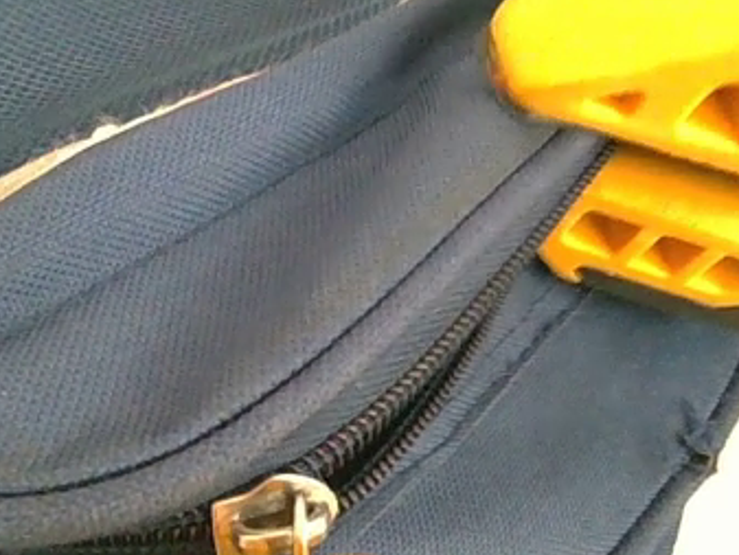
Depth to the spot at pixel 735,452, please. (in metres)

Roughly 0.418 m.

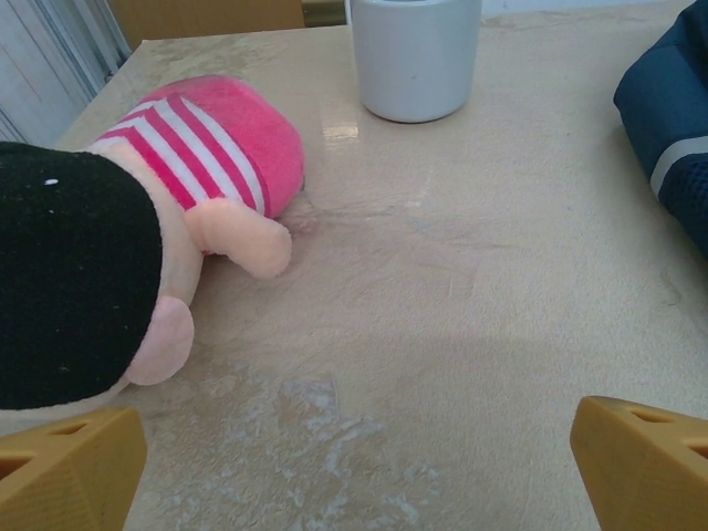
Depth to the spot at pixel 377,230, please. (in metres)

Roughly 0.221 m.

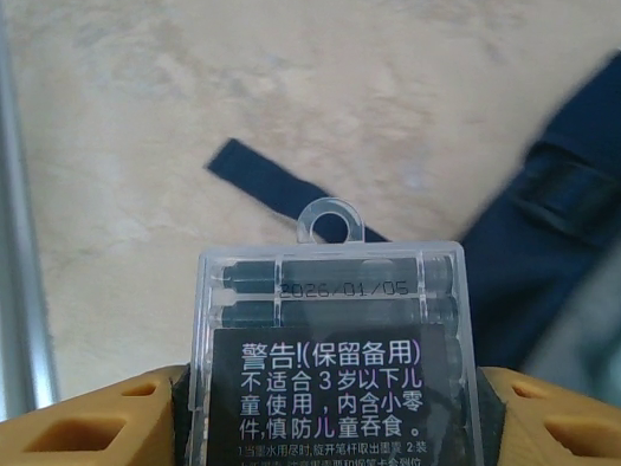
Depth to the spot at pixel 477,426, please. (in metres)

Roughly 0.077 m.

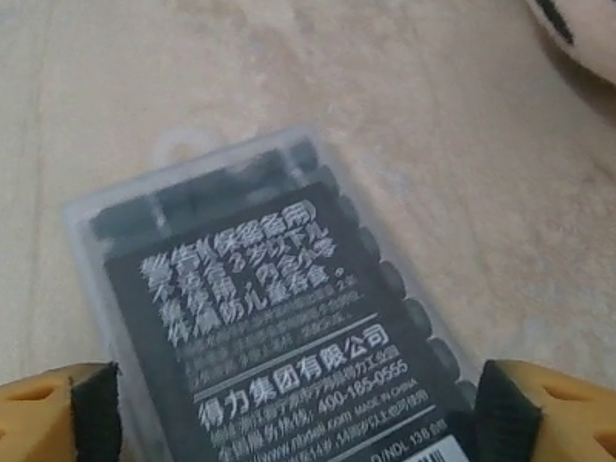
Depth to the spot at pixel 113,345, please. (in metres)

Roughly 0.110 m.

